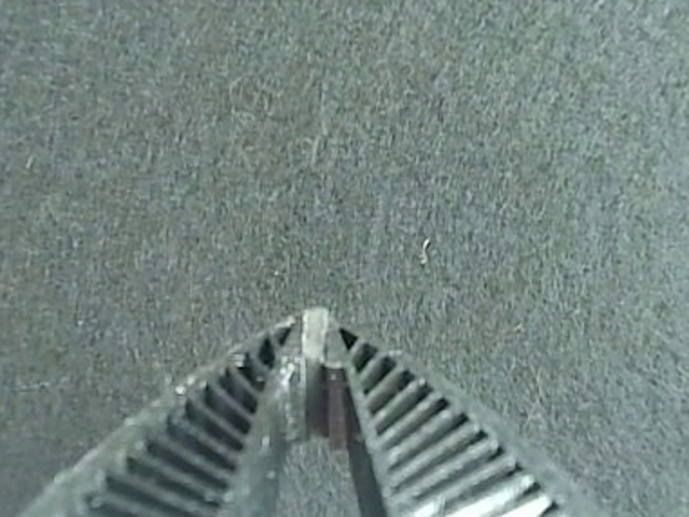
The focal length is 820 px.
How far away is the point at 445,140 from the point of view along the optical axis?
17.8 centimetres

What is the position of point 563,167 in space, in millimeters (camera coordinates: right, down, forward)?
(47, -20, 174)

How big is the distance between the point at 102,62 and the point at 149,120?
1.9 centimetres

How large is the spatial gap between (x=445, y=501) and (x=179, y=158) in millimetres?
118

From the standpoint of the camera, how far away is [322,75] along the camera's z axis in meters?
0.184

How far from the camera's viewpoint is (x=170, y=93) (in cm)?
18.7

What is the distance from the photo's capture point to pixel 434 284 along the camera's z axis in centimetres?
17.4

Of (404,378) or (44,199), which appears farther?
(44,199)

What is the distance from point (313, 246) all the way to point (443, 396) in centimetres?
7.8

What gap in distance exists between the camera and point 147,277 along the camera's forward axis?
18.2 centimetres

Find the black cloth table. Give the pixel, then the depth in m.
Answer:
[402,9], 0.184 m

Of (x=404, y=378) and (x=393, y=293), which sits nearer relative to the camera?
(x=404, y=378)

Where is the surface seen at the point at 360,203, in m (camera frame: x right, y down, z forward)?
(0.004, -0.012, 0.178)

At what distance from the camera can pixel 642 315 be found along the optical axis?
0.550ft

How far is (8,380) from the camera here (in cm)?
18.2

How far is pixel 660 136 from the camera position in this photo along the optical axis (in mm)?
172

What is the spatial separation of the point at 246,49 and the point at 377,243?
5.5 centimetres

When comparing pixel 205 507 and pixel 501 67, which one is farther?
pixel 501 67
